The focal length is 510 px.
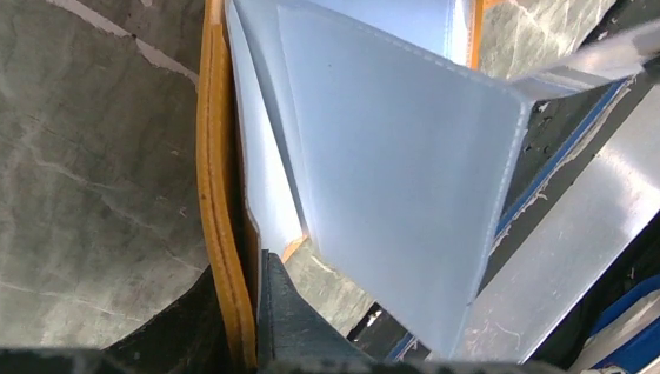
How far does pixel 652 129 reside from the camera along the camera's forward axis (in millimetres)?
425

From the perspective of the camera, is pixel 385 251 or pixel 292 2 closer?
pixel 292 2

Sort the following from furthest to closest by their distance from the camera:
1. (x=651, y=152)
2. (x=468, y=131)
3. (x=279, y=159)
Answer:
1. (x=651, y=152)
2. (x=279, y=159)
3. (x=468, y=131)

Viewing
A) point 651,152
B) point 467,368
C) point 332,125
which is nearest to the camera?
point 467,368

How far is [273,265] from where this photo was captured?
12.6 cm

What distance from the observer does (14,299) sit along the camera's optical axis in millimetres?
118

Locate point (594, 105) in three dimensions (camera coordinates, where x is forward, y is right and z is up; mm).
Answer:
(310, 150, 47)

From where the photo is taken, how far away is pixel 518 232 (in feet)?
1.11

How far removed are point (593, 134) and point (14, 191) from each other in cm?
31.3

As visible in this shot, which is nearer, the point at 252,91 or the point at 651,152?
the point at 252,91

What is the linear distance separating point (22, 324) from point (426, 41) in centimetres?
13.8

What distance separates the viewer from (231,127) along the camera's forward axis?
0.11 m

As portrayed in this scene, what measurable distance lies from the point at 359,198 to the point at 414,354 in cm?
23.8

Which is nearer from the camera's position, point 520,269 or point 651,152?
point 520,269

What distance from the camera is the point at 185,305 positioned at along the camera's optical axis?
0.315ft

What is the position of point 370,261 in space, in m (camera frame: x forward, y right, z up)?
(0.140, 0.010, -0.020)

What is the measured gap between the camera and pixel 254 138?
0.12 meters

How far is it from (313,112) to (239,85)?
0.02 metres

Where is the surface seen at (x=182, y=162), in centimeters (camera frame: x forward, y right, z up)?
(13.1, -3.9, 0.6)

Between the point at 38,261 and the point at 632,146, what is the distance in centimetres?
42.5

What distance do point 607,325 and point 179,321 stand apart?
3.267ft

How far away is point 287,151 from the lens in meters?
0.13

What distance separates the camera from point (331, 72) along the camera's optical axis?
10.7 cm
